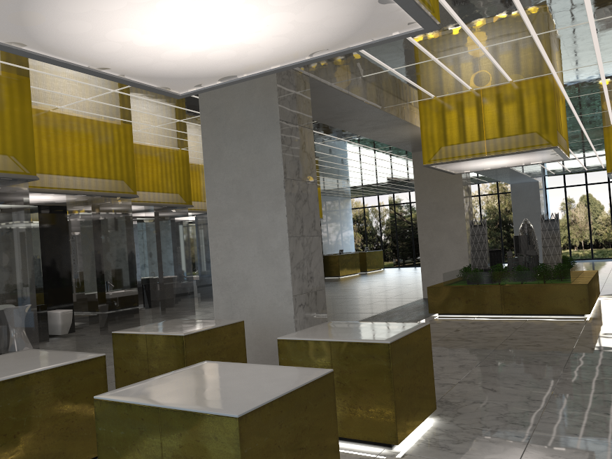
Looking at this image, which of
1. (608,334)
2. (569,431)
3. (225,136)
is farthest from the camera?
(608,334)

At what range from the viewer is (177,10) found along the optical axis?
4758 millimetres

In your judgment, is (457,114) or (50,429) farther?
(457,114)

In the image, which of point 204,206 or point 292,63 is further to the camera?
point 204,206

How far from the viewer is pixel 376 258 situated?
154 feet

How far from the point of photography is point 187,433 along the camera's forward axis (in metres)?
3.90

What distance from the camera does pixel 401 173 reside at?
36003 mm

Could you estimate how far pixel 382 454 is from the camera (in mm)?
6431

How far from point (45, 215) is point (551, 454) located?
14428mm

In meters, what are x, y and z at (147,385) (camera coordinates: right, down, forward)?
(-1.26, 1.25, 4.62)

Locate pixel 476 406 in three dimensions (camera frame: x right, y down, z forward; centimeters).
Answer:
(209, 227, 827)

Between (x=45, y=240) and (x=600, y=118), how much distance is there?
1930 centimetres

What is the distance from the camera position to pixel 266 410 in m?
4.07

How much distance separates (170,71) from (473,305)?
12952 millimetres

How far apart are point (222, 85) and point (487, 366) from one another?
6.72 m

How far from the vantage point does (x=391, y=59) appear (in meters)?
13.1

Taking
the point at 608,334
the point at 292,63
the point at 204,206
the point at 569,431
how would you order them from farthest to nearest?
1. the point at 204,206
2. the point at 608,334
3. the point at 569,431
4. the point at 292,63

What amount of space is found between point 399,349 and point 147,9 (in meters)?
4.27

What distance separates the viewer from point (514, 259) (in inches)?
752

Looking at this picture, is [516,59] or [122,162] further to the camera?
[122,162]

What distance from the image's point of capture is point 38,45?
500 cm

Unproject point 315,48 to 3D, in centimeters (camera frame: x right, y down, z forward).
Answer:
(8, -181, 622)

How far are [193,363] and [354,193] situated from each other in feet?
131
